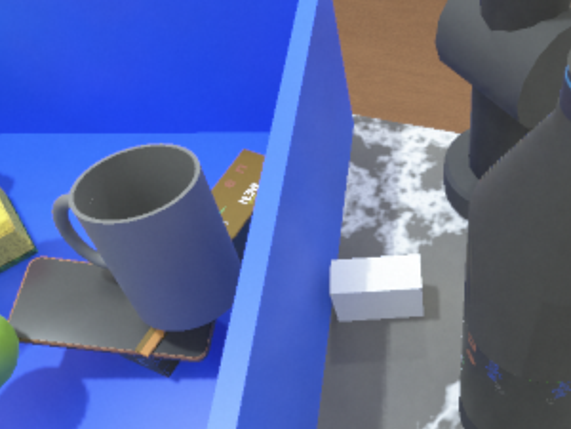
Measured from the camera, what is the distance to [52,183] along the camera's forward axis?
26.15 inches

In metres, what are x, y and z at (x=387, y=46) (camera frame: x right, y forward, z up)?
(0.289, 1.742, 0.458)

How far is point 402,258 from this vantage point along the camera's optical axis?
1.549 feet

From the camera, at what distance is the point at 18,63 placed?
0.641 meters

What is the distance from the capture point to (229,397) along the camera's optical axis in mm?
297

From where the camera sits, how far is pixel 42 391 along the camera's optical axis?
1.703ft

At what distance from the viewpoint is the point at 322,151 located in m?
0.487

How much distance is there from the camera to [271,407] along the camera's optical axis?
340mm

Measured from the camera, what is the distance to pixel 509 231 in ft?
0.744

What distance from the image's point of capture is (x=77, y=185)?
17.07 inches

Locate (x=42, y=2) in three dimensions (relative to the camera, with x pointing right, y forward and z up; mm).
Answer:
(-189, 581, 167)

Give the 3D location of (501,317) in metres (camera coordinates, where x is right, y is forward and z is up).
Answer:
(0.094, 0.253, -0.044)
